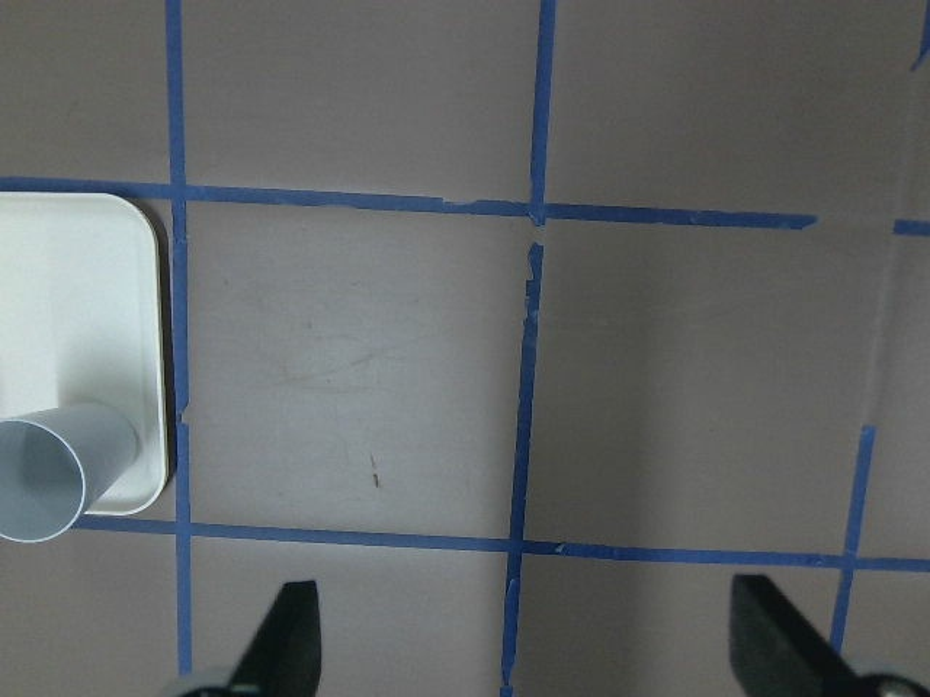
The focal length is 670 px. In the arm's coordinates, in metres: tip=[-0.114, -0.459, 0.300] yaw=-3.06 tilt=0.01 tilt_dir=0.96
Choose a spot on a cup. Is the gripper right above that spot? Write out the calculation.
Cup: pixel (55, 487)
Going straight down, the gripper lands at: (493, 380)
Error right in the image ≈ -0.292 m
Error up in the image ≈ -0.060 m
Image right, in the arm's axes = (cos(yaw), sin(yaw)) = (cos(-3.06), sin(-3.06)) = (-0.997, -0.082)
Image up, in the arm's axes = (-sin(yaw), cos(yaw)) = (0.082, -0.997)
Move = error right × image right + error up × image up = -0.292 × (-0.997, -0.082) + (-0.060) × (0.082, -0.997) = (0.286, 0.084) m
Goal = tip + move = (-0.114, -0.459) + (0.286, 0.084) = (0.172, -0.375) m
Length of the move = √(0.286² + 0.084²) = 0.298 m
Lined up (within 0.02 m)? 0.298 ≥ 0.02, so no
